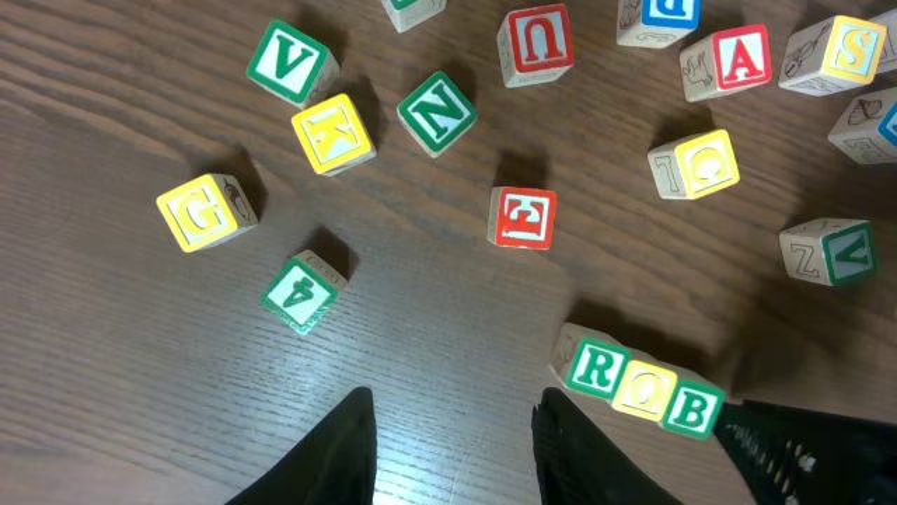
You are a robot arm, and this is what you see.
If pixel rows were numbered from the bottom of the photo upward, which of the yellow block located at (646, 390) or the red-lettered cube located at (522, 205) would sit on a higher-numbered row?
the red-lettered cube
Suppose the image were accidentally flipped horizontally. Would the yellow block located at (646, 390) then show up to the left or right of the green block located at (437, 112)?
left
To tow the yellow block located at (646, 390) toward the nearer side edge of the picture, do you pull it right?
yes
